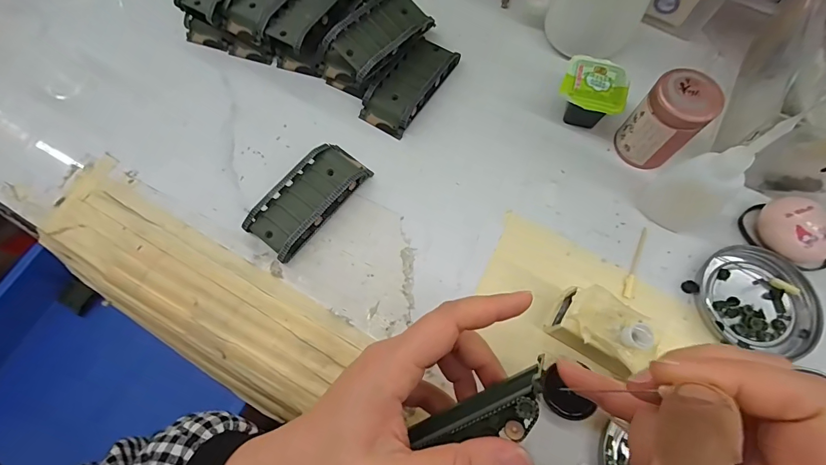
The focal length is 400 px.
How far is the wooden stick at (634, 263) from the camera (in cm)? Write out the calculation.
Edges: (643, 228), (625, 298)
Physical span ≈ 5.4 cm
Span in pixels = √((643 - 625)² + (298 - 228)²) = 72 px
Distance = focal length · physical span / span in pixels = 400 · 5.4 / 72 = 30.0 cm
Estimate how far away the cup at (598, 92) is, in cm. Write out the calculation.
Edges: (588, 56), (588, 129)
Physical span ≈ 5.9 cm
Span in pixels = 129 - 56 = 73 px
Distance = focal length · physical span / span in pixels = 400 · 5.9 / 73 = 32.3 cm
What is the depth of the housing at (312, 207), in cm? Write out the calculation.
Edges: (349, 155), (264, 241)
Physical span ≈ 9.4 cm
Span in pixels = √((349 - 264)² + (241 - 155)²) = 121 px
Distance = focal length · physical span / span in pixels = 400 · 9.4 / 121 = 31.1 cm
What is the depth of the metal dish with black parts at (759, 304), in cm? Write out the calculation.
Edges: (712, 254), (809, 354)
Physical span ≈ 9.8 cm
Span in pixels = √((809 - 712)² + (354 - 254)²) = 139 px
Distance = focal length · physical span / span in pixels = 400 · 9.8 / 139 = 28.2 cm
